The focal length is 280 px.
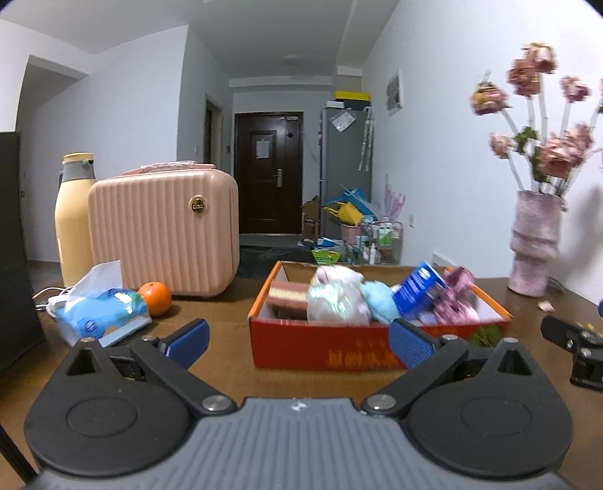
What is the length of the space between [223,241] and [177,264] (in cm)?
9.7

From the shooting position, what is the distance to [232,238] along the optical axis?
1.723 ft

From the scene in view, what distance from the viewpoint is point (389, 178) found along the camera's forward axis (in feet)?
7.71

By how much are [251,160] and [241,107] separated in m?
0.98

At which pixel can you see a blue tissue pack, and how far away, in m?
(420, 290), 0.353 m

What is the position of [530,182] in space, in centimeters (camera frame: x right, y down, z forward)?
(78.5, -23.7, 70.1)

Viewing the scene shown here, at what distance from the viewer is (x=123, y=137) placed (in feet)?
7.77

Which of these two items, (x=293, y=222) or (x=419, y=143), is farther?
(x=293, y=222)

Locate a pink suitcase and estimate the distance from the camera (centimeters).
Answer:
(166, 234), 46.4 centimeters

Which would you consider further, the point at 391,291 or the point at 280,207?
the point at 280,207

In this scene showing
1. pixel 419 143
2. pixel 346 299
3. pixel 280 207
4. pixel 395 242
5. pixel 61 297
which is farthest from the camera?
pixel 280 207

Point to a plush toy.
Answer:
(335, 277)

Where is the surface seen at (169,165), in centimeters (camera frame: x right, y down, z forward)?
(-26.5, -17.6, 51.3)

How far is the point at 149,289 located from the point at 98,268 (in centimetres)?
10.2

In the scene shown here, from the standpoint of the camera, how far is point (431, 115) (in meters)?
1.43

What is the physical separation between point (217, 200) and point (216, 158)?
3799 mm

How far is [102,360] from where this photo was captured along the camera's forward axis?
0.221 feet

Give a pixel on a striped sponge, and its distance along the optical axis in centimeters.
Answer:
[288, 293], 36.2 centimeters

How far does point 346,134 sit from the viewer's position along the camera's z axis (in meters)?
2.87

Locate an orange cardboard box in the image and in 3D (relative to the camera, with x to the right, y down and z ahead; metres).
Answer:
(324,345), at (0.027, 0.104, 0.301)

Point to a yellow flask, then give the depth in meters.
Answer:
[74, 215], 0.464 meters

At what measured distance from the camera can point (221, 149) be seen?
12.900 ft

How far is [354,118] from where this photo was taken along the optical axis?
2.81m
